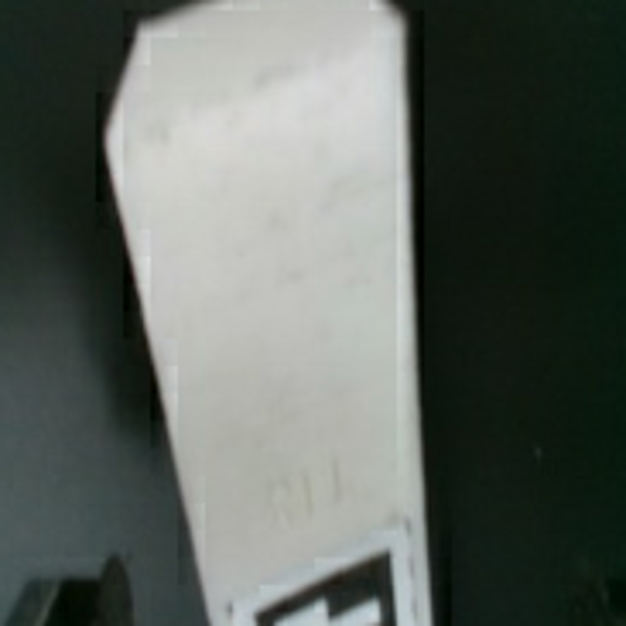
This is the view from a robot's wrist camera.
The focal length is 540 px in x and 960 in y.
Prompt: Estimate the distance between the camera and point (x=59, y=289).
Response: about 8.7 centimetres

Prompt: Quick one: depth of point (x=155, y=323)?
Response: about 6.0 centimetres

Prompt: Determine the distance from point (x=22, y=258) to point (x=384, y=309).
Response: about 5.8 centimetres

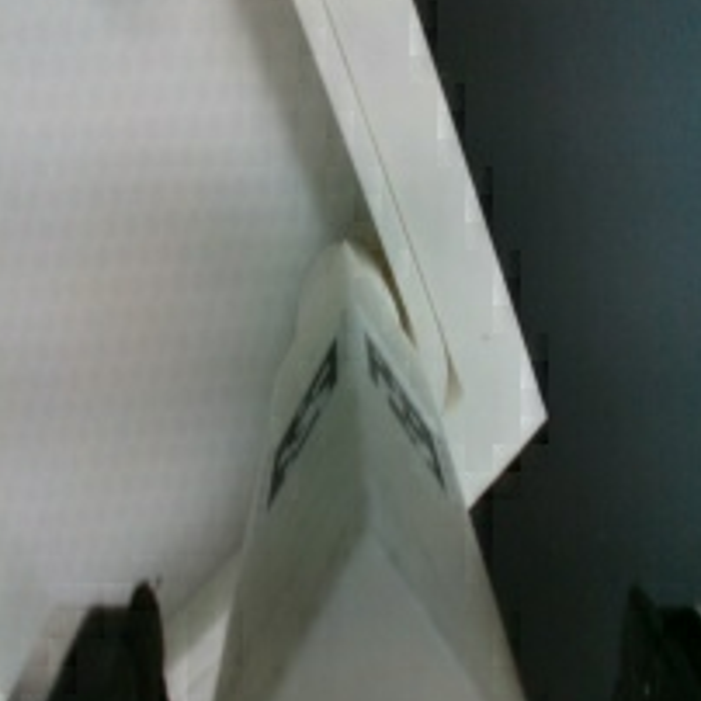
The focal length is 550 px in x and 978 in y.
Prompt: Estimate the distance between the camera and point (x=275, y=220).
Response: about 18.3 centimetres

Prompt: Quick one: depth of point (x=189, y=223)?
Response: about 18.2 centimetres

Prompt: Determine the distance from point (x=504, y=404) to point (x=206, y=348).
Response: about 10.0 centimetres

